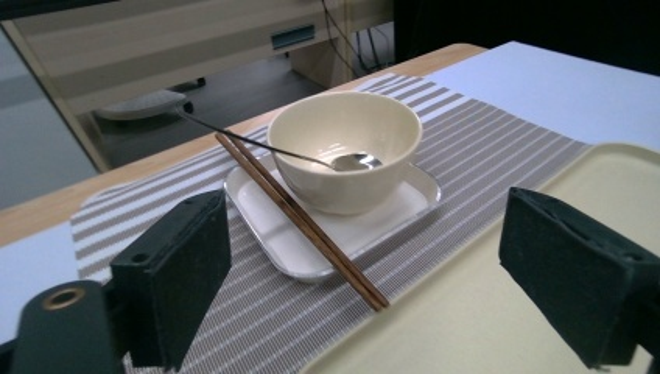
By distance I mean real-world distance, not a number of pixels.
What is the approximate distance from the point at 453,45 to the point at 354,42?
1174 millimetres

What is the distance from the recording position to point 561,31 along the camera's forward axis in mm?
1081

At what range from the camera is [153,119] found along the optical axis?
1.723 meters

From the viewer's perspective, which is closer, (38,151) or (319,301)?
(319,301)

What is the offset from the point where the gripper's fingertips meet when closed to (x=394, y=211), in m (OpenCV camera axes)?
(0.043, 0.013, 0.168)

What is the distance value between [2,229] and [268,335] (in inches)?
12.23

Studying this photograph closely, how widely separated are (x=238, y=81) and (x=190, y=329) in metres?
2.116

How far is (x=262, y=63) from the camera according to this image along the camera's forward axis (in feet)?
7.250

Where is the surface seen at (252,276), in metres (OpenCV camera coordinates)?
(-0.057, 0.065, 0.244)

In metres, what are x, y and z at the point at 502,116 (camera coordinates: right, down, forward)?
(0.199, -0.083, 0.392)

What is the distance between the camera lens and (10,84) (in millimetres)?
982

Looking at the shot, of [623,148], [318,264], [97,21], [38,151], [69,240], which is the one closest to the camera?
[318,264]

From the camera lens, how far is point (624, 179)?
0.958 ft

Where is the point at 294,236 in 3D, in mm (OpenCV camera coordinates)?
(-29, 39, 268)

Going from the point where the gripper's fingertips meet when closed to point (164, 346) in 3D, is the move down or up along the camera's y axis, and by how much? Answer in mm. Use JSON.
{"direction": "down", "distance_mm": 23}

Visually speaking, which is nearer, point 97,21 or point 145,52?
point 97,21

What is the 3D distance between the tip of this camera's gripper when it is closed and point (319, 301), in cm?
13.3

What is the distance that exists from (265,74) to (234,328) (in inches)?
80.56

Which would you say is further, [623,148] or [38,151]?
[38,151]

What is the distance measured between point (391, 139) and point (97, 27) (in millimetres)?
1170

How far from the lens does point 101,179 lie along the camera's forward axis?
382 millimetres

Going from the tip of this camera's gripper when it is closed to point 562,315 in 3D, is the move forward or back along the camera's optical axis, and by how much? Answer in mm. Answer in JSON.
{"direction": "back", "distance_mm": 39}

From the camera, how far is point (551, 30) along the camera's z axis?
43.46 inches

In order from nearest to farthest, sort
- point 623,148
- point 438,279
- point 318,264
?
1. point 438,279
2. point 318,264
3. point 623,148

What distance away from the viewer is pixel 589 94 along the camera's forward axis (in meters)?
0.416

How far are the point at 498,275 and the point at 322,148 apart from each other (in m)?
0.176

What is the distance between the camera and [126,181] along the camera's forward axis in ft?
1.227
